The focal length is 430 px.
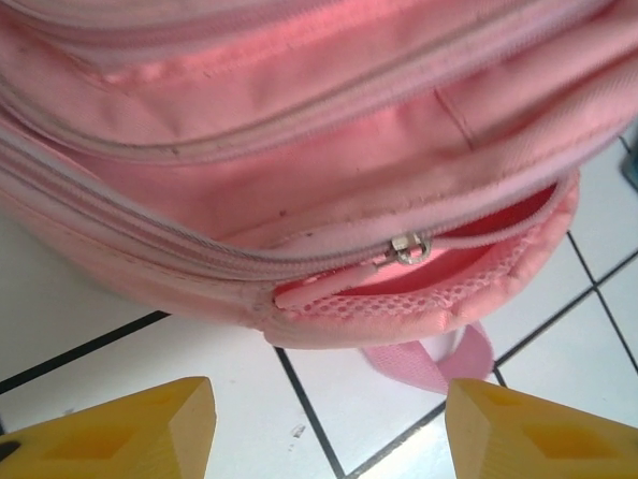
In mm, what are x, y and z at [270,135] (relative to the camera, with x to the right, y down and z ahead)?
(-14, -30, 122)

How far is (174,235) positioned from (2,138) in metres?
0.049

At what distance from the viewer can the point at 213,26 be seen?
11.5 centimetres

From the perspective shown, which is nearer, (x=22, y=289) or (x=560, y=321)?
(x=22, y=289)

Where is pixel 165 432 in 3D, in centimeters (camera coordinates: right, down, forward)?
(-2.5, 3.2, 6.9)

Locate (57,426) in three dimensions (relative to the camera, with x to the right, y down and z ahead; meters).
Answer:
(-0.043, 0.031, 0.069)

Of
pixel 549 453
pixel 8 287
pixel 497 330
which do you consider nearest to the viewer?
pixel 549 453

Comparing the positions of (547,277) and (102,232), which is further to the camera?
(547,277)

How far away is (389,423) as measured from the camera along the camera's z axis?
19.4 cm

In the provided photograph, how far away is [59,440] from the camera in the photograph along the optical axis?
66mm

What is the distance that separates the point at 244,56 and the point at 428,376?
0.536 feet

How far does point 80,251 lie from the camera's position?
0.436 ft

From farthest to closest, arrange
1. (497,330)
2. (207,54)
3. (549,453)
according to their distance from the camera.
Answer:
(497,330)
(207,54)
(549,453)

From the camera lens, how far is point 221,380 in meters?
0.173

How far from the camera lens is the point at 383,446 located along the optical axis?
0.191m

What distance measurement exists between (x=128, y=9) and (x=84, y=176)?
4.5 centimetres

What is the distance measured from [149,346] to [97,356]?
0.019 m

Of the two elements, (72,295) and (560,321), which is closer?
(72,295)

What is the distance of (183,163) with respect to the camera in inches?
4.91

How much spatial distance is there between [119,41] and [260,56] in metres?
0.038

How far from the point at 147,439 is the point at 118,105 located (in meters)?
0.094

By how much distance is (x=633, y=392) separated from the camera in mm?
255

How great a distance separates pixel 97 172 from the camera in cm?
12.5
